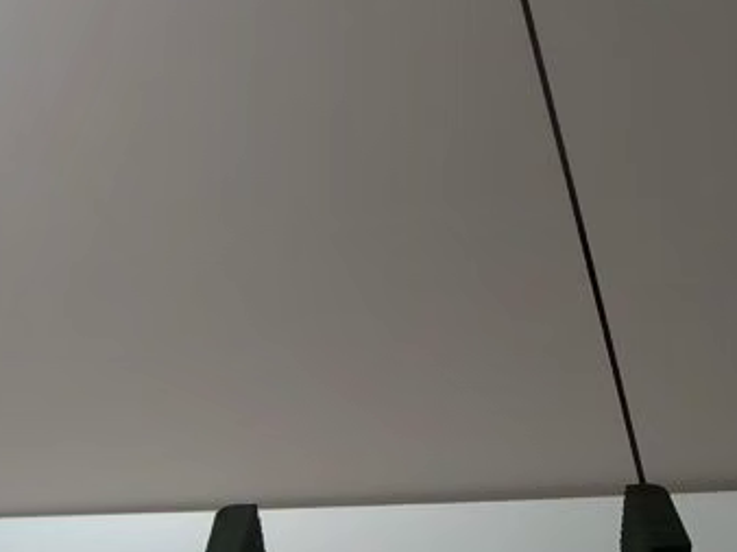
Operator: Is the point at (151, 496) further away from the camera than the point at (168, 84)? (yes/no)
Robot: yes
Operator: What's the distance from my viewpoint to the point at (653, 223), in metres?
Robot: 0.510
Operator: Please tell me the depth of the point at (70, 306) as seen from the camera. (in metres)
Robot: 0.734
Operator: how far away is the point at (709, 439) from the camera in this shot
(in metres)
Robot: 0.546
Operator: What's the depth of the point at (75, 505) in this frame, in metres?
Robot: 0.833
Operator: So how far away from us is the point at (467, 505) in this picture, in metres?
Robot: 0.627
